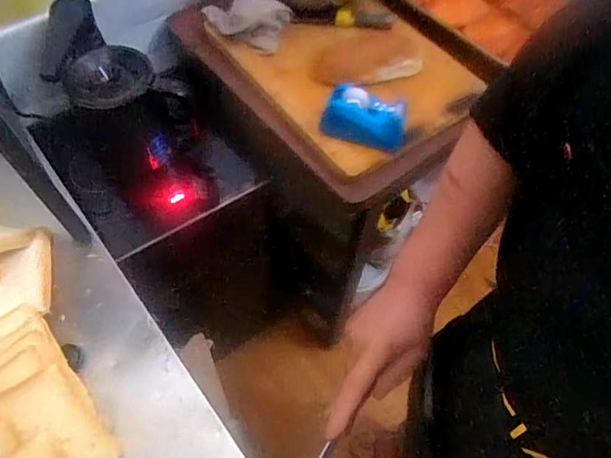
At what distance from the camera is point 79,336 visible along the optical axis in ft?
1.670

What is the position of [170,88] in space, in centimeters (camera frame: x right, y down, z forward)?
(-18.2, -18.9, 61.6)

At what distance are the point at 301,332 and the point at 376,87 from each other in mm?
744

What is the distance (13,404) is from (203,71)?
0.504 m

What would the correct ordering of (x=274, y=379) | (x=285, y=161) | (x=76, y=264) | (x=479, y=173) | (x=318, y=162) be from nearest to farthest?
(x=479, y=173)
(x=76, y=264)
(x=318, y=162)
(x=285, y=161)
(x=274, y=379)

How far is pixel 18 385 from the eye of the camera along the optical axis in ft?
1.343

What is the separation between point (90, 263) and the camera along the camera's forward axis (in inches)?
21.38

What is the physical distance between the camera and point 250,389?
49.32 inches

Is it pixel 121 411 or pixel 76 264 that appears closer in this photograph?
pixel 121 411

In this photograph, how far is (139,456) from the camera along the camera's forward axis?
18.14 inches

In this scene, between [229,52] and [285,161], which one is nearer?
[229,52]

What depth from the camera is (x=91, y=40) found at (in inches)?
25.65

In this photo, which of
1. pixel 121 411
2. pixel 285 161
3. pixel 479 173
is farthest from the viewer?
pixel 285 161

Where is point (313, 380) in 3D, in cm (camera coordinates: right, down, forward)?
(2.2, 42.4, 128.6)

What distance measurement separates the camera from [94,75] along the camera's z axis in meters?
0.591

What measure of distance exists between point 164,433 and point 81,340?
0.455 feet

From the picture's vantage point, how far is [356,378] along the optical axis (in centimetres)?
39.4

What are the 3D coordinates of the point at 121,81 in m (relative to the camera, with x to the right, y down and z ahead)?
(-0.241, -0.193, 0.603)

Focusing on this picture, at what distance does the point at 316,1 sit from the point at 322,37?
25.7 centimetres

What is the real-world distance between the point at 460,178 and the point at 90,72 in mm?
477

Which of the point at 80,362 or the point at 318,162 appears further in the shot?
the point at 318,162

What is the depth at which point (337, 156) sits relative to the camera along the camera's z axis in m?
0.624

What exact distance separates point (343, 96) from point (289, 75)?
5.26 inches
